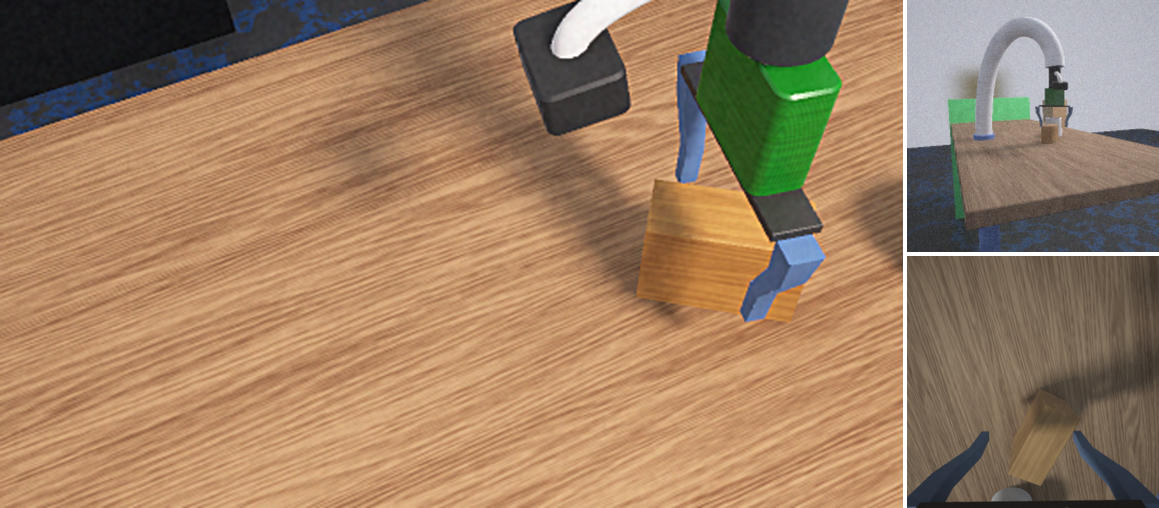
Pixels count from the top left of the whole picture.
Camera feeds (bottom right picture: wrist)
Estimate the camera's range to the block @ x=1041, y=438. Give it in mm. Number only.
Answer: 142
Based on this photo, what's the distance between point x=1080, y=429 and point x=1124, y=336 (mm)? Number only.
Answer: 143
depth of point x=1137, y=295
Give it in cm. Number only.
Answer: 17.8
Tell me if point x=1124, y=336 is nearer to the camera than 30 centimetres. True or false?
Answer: True
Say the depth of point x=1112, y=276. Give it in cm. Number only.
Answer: 17.2
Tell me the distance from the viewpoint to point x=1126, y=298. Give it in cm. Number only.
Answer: 17.8
